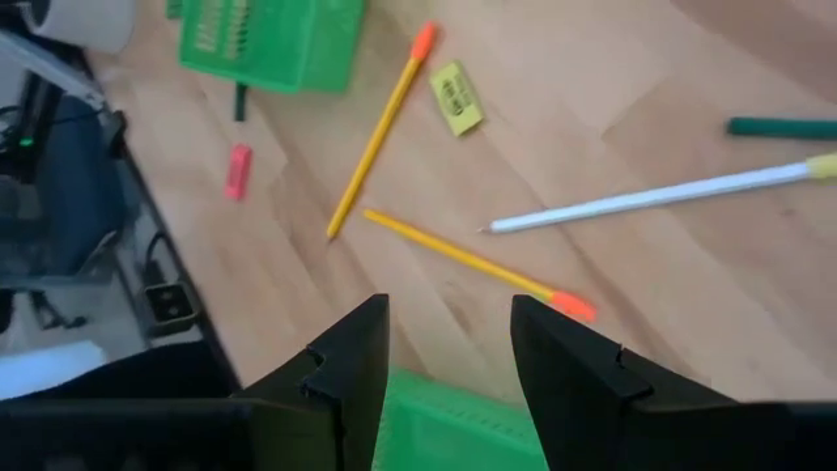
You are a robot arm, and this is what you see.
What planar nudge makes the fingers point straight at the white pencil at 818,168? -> 16.2 centimetres right and 2.1 centimetres up in the gripper's frame.
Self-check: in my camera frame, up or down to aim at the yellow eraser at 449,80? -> Go up to aim at the yellow eraser at 449,80.
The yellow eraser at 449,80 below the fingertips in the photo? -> No.
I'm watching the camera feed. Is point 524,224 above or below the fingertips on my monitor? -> Point 524,224 appears above the fingertips in the image.
